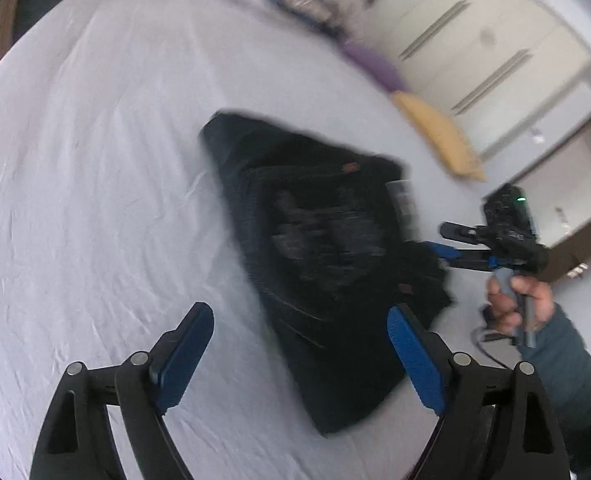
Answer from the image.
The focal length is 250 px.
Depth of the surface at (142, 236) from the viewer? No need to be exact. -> 13 centimetres
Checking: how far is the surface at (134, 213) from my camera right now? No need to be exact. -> 13 centimetres
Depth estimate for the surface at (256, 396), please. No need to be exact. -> 12 centimetres
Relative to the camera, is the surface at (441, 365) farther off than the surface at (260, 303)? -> no
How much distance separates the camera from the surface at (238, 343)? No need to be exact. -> 13 centimetres
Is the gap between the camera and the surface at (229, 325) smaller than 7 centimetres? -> no
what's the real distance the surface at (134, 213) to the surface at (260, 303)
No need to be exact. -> 9 centimetres
